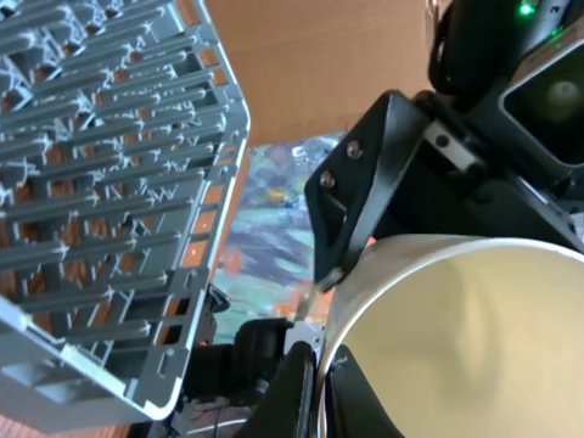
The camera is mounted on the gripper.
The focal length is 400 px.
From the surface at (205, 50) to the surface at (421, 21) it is 38.1 centimetres.
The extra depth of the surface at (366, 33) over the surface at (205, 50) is 11.5 centimetres.
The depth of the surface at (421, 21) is 68.1 centimetres.
